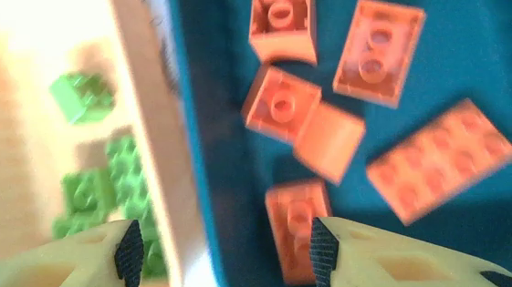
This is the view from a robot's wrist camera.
Does the direction the gripper faces take it within 3.9 cm of the light green lego at pixel (83, 96)? Answer: no
Along the approach direction, how far is the light green lego at pixel (83, 96) past the fingertips? Measure in cm. Answer: 14.6 cm
Which way is the orange brick at pixel (458, 149) from the fingertips, left or right, and how far? Measure in cm. Answer: 11.8 cm to the right
Vertically, in the tool's frame, how far is it from the tool tip's line to the orange-red lego at pixel (284, 25)? Measure in cm. Answer: 2.9 cm up
How far forward is the orange brick at pixel (458, 149), measured from the fingertips along where the gripper points? Measure in cm. Answer: 7.9 cm
